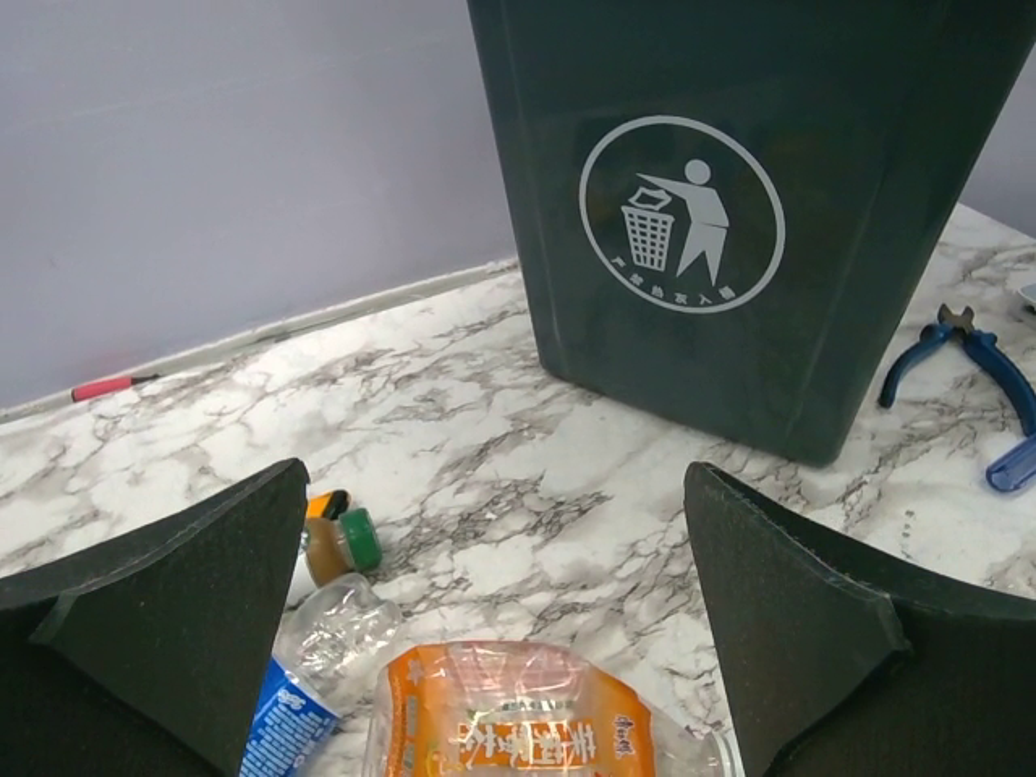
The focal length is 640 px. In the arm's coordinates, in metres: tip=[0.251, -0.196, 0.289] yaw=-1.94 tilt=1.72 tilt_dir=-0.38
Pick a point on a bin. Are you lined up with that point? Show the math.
Bin: at (735, 174)
Going straight down, the gripper lands: below the image
Error right in the image ≈ 0.119 m
Error up in the image ≈ 0.235 m
Image right, in the arm's axes = (cos(yaw), sin(yaw)) = (cos(-1.94), sin(-1.94)) = (-0.361, -0.933)
Image up, in the arm's axes = (-sin(yaw), cos(yaw)) = (0.933, -0.361)
Move = error right * image right + error up * image up = 0.119 * (-0.361, -0.933) + 0.235 * (0.933, -0.361) = (0.176, -0.196) m
Target = tip + move = (0.251, -0.196) + (0.176, -0.196) = (0.427, -0.392) m
Distance to move = sqrt(0.176^2 + (-0.196)^2) = 0.263 m
Lined up (within 0.02 m)? 0.263 >= 0.02, so no
